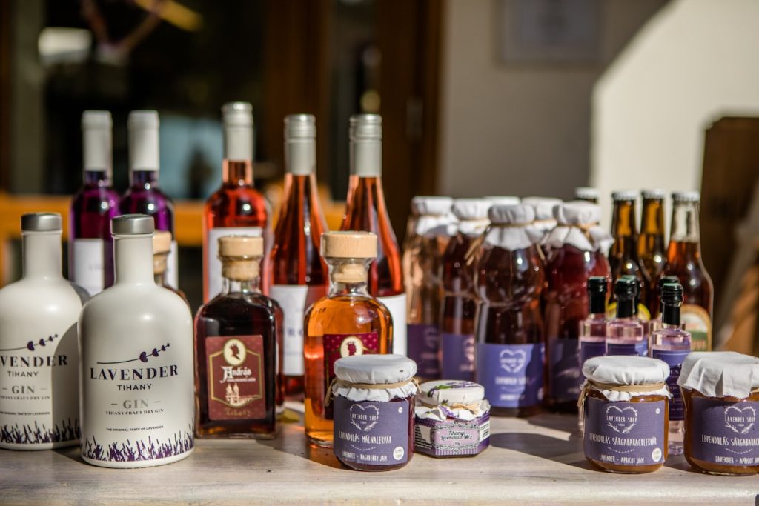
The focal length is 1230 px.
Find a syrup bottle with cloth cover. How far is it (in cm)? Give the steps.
Position in the image: (510, 313)
Endpoints: (508, 206), (511, 415)
Size in the image = sqrt((511 - 508)^2 + (415 - 206)^2) = 209 px
Physical size ≈ 20.4 cm
Depth = focal length * physical size / size in the image = 1230 * 20.4 / 209 = 120.1 cm
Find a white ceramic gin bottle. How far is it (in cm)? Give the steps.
Position in the image: (136, 360)
Endpoints: (133, 215), (138, 465)
Size in the image = sqrt((138 - 133)^2 + (465 - 215)^2) = 250 px
Physical size ≈ 21.4 cm
Depth = focal length * physical size / size in the image = 1230 * 21.4 / 250 = 105.3 cm
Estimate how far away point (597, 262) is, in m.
1.231
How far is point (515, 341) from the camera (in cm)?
119.8
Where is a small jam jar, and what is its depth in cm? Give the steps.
Position in the image: (625, 413)
Endpoints: (623, 357), (628, 473)
Size in the image = sqrt((628 - 623)^2 + (473 - 357)^2) = 116 px
Physical size ≈ 9.7 cm
Depth = focal length * physical size / size in the image = 1230 * 9.7 / 116 = 102.9 cm
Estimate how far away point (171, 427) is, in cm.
106.5
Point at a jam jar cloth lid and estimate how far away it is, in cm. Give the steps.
Position in the image: (625, 376)
Endpoints: (582, 375), (666, 378)
Size in the image = sqrt((666 - 582)^2 + (378 - 375)^2) = 84 px
Physical size ≈ 7.0 cm
Depth = focal length * physical size / size in the image = 1230 * 7.0 / 84 = 102.5 cm
